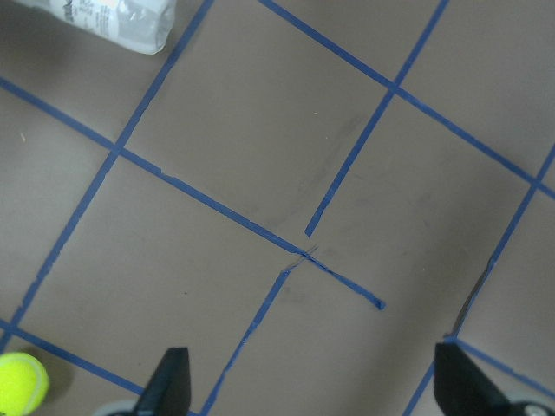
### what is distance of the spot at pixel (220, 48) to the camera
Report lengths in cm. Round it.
about 47 cm

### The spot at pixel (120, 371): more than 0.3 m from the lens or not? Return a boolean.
true

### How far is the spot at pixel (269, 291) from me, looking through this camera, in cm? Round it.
about 50 cm

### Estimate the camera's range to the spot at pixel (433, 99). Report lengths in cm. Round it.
about 51 cm

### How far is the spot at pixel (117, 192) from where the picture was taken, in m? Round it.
about 0.47 m

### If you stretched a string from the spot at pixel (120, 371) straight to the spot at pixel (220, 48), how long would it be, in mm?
about 401 mm

